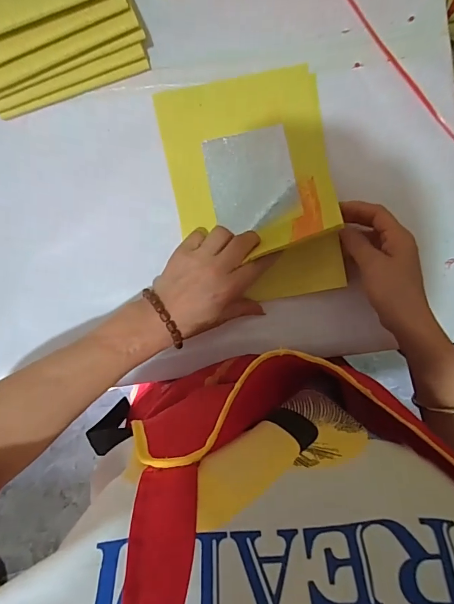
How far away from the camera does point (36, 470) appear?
50.8cm

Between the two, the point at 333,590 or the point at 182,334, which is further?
the point at 182,334

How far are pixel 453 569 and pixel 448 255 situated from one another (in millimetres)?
353

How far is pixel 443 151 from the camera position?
41.3 cm

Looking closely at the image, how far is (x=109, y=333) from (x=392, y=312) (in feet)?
0.795

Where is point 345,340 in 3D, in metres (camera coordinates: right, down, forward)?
(0.119, 0.039, 0.399)

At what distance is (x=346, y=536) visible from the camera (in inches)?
5.95

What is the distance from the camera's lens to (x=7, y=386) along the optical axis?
0.309 meters

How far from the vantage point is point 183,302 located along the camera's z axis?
1.152 ft

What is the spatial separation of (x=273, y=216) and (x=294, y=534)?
31.0 cm

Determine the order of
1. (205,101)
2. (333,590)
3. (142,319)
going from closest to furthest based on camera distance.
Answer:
(333,590), (142,319), (205,101)

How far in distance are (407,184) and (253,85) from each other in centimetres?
19.1

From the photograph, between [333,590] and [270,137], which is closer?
[333,590]

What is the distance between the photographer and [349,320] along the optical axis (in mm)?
397

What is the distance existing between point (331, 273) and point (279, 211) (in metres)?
0.083

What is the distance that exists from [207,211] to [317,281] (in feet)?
0.440

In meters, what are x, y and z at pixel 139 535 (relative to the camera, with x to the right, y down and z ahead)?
(-0.032, 0.086, 0.146)

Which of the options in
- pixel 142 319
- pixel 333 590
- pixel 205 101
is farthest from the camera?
pixel 205 101

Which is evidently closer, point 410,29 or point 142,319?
point 142,319

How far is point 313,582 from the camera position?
0.463ft

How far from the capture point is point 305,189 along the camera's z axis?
1.343 ft

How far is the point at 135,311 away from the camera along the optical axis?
35.4 cm

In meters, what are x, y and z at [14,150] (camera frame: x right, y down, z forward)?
(-0.224, -0.160, 0.417)
